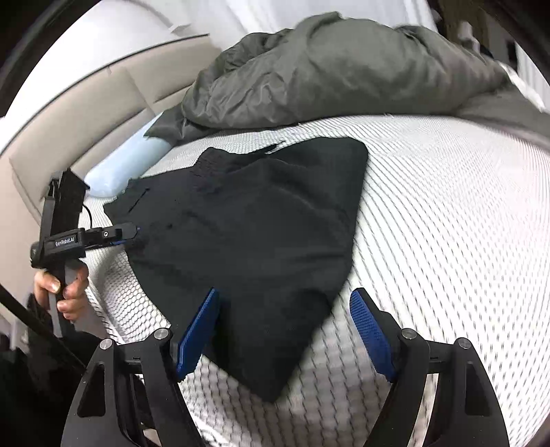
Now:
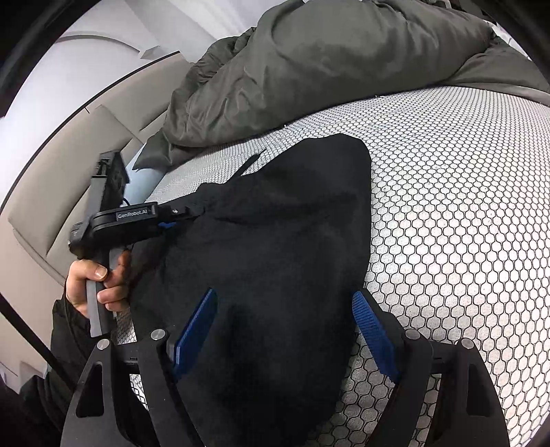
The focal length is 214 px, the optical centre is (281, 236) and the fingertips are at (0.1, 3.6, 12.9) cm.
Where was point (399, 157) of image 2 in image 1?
[395, 167]
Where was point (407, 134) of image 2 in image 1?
[406, 150]
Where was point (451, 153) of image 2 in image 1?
[443, 173]
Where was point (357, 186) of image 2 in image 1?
[351, 184]
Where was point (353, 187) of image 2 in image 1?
[347, 183]
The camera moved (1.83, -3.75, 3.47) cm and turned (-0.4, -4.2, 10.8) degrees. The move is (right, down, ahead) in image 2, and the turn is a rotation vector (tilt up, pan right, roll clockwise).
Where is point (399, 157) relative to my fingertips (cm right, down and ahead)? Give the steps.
Same point in image 1: (395, 167)
Lens distortion: too large to triangulate
Depth ≈ 19.9 cm
Right of the camera ≈ 13.1 cm
Down from the camera ≈ -8.8 cm
From the fingertips = (right, down, depth) - fingertips = (13.1, -8.8, 19.9) - (0.1, 3.6, 12.9) = (13.0, -12.4, 7.0) cm
Between the fingers? no
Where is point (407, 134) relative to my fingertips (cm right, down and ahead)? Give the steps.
Same point in image 1: (406, 150)
Lens distortion: too large to triangulate
Depth ≈ 21.7 cm
Right of the camera ≈ 16.2 cm
Down from the camera ≈ -13.2 cm
From the fingertips = (right, down, depth) - fingertips = (16.2, -13.2, 21.7) - (0.1, 3.6, 12.9) = (16.1, -16.8, 8.8) cm
Between the fingers? no
